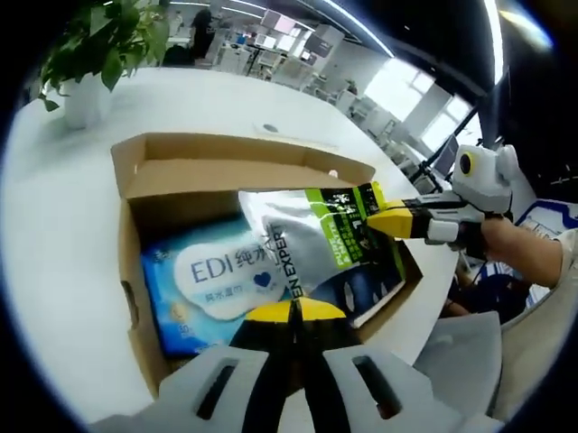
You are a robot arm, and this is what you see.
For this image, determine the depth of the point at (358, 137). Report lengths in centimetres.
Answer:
81.8
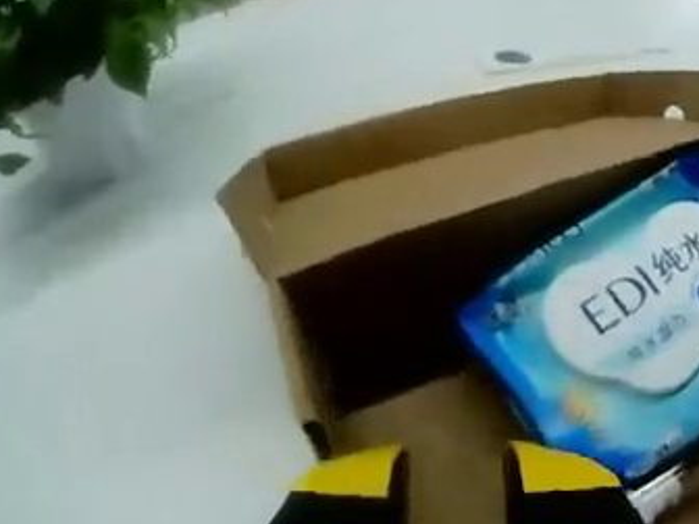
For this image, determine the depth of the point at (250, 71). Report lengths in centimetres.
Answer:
53.5
